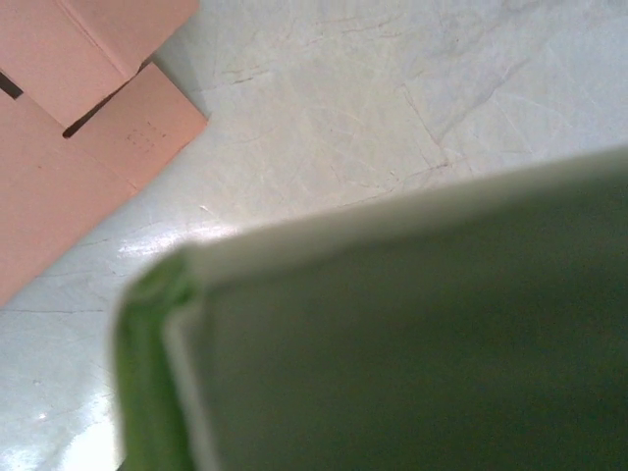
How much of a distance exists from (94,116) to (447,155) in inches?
7.14

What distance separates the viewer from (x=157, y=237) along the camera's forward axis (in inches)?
7.77

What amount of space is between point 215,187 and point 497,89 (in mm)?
162

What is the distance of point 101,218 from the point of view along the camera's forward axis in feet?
0.579

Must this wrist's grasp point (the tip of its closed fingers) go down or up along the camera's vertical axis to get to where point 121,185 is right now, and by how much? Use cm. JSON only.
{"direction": "up", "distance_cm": 5.8}

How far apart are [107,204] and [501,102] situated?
214 millimetres

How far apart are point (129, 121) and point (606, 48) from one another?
260 mm

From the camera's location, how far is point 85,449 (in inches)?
10.25

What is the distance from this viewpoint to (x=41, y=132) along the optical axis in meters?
0.145

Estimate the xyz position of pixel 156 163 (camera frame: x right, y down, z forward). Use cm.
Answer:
(-6.8, -3.3, 17.3)

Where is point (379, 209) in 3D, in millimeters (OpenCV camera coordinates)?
(41, -16, 226)

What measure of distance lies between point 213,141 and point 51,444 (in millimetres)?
227

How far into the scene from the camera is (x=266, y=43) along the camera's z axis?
166 millimetres

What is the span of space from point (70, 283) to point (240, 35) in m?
0.147

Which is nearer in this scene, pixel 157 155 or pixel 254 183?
pixel 157 155

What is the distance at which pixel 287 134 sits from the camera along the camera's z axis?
19.0cm

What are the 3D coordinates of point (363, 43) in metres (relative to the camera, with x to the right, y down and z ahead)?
(0.026, -0.090, 0.178)

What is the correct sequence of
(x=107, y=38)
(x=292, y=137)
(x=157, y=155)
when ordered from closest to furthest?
(x=107, y=38)
(x=157, y=155)
(x=292, y=137)

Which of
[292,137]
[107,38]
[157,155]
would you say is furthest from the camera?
[292,137]

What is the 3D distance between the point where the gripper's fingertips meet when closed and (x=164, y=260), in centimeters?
13.7

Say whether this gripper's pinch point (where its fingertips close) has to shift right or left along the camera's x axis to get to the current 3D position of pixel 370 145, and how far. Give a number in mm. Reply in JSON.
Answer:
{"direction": "right", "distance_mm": 32}

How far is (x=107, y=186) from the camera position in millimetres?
168

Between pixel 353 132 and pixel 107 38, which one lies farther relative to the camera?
pixel 353 132

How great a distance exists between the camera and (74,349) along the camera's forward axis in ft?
0.711

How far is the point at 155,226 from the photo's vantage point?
0.194 m

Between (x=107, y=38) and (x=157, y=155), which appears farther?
(x=157, y=155)

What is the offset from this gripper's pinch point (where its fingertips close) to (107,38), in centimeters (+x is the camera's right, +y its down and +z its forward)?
(-6.7, -10.0, 3.3)
